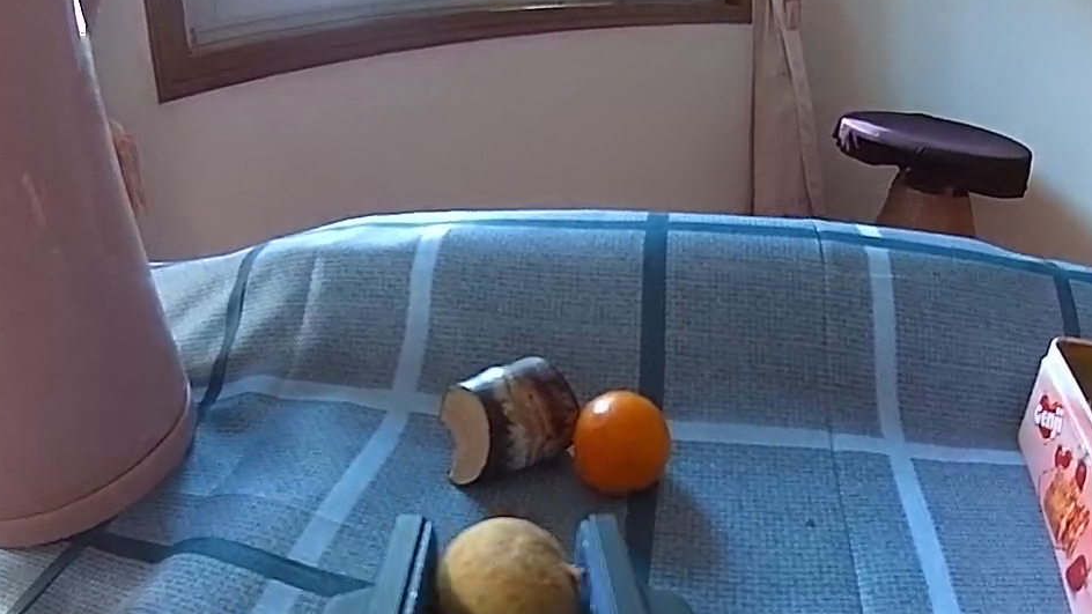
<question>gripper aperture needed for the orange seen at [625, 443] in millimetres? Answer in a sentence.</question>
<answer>It measures about 34 mm.</answer>
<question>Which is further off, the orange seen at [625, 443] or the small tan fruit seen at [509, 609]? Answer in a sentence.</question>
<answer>I'd go with the orange.</answer>
